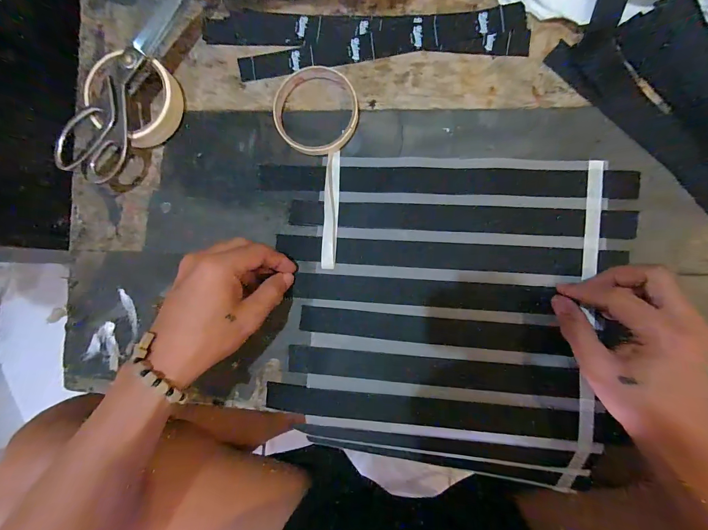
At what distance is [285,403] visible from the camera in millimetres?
321

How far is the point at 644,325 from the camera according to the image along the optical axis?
0.236m

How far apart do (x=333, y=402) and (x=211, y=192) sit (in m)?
0.249

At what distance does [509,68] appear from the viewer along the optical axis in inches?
12.36

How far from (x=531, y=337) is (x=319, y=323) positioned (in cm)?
20.0

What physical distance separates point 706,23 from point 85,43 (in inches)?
23.82

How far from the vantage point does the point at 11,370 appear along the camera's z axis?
33.22 inches

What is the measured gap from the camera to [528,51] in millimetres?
312

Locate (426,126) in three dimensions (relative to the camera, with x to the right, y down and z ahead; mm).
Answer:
(71, -136, 321)

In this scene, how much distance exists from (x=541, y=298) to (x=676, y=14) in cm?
27.4

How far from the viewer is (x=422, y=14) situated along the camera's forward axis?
324mm

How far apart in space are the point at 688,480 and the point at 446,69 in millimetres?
380

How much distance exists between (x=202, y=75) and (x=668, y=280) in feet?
1.507

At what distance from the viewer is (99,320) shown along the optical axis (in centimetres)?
34.8

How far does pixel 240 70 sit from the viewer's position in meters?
0.343

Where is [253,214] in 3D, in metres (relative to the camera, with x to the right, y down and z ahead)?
(-0.104, -0.053, 0.337)

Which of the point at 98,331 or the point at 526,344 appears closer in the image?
the point at 526,344

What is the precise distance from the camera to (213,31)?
34.4 centimetres

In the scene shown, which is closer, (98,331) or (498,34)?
(498,34)

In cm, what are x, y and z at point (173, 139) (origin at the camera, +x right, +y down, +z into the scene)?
(-19.4, -13.5, 35.1)
